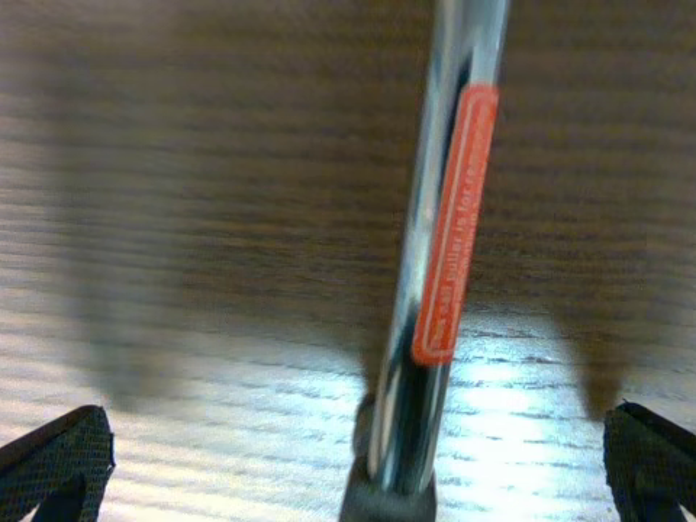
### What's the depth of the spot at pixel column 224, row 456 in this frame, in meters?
around 0.112 meters

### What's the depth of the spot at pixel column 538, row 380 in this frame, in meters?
around 0.096 meters

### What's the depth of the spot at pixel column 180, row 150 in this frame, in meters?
around 0.087 meters

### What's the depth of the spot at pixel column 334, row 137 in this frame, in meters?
around 0.083 meters

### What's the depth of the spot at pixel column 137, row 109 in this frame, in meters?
around 0.085 meters

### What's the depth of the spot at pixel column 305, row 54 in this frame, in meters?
around 0.079 meters

